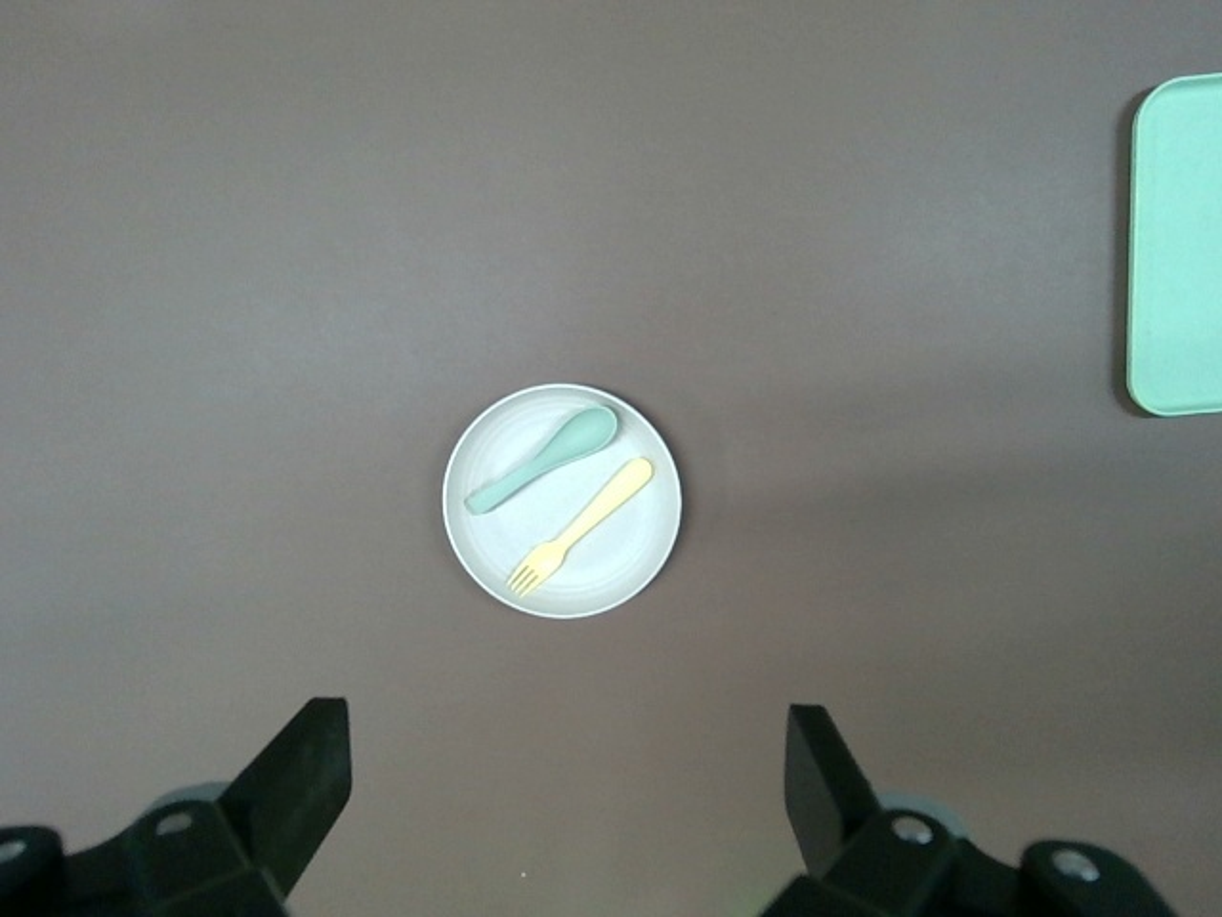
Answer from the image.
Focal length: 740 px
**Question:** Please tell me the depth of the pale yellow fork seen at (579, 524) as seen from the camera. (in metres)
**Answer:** ~0.634 m

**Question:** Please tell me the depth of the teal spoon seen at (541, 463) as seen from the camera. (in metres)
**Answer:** ~0.623 m

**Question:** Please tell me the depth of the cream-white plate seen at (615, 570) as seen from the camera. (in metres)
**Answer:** ~0.641 m

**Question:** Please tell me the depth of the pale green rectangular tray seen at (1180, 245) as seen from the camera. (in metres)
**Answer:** ~0.598 m

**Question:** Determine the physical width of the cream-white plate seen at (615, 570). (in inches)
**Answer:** ~8.0 in

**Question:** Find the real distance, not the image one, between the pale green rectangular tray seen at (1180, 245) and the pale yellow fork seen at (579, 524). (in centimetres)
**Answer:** ~54.4 cm

